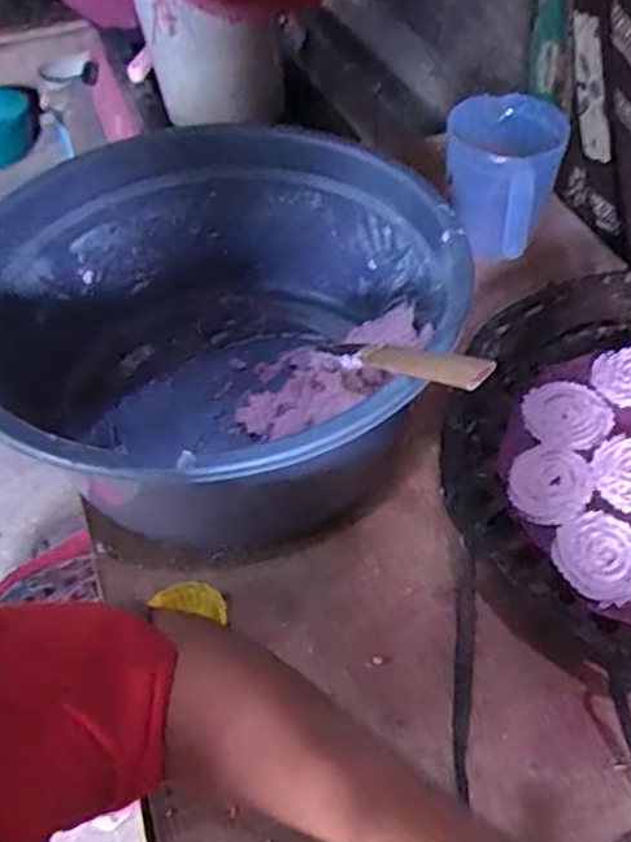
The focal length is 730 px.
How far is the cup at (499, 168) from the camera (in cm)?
80.1
